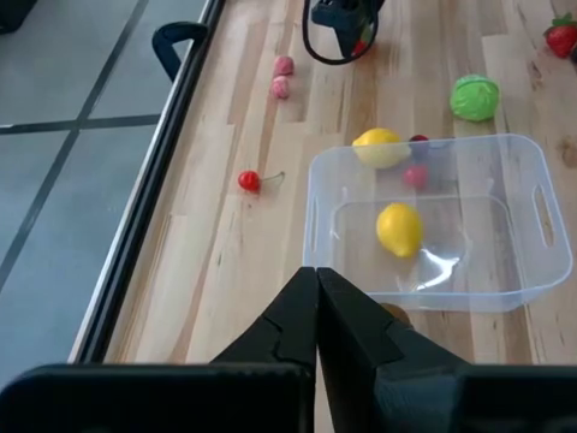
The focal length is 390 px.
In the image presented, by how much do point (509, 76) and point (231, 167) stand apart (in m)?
0.354

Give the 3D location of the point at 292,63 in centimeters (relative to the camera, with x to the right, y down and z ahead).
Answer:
(0.6, -21.7, 55.3)

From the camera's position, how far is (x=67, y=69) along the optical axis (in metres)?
2.284

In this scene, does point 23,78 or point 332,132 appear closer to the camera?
point 332,132

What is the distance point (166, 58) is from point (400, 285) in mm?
529

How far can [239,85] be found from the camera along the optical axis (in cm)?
56.8

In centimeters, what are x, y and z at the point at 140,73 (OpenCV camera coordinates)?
(-80.0, -76.7, 209.3)

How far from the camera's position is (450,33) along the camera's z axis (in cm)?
52.4

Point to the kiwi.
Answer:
[397, 316]

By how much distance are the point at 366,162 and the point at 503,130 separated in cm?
17.0

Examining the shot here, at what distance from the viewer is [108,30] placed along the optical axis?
2.407 m

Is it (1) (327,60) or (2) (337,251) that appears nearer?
(2) (337,251)

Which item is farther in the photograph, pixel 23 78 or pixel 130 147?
pixel 23 78

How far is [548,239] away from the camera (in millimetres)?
357

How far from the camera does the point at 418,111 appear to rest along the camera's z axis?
46.9cm

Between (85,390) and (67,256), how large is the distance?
1772 mm

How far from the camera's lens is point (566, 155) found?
0.396 metres

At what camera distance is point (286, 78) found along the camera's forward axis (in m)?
0.546
